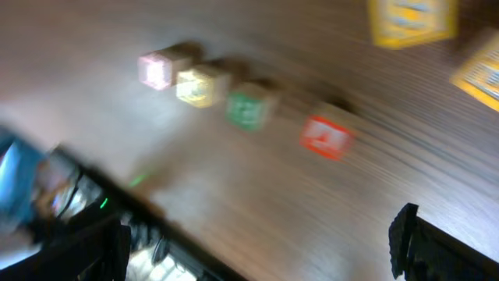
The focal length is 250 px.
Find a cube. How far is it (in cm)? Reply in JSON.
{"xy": [165, 62], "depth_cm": 25.0}
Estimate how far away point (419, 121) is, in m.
0.188
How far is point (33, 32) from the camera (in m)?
0.403
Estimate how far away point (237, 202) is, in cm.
33.5
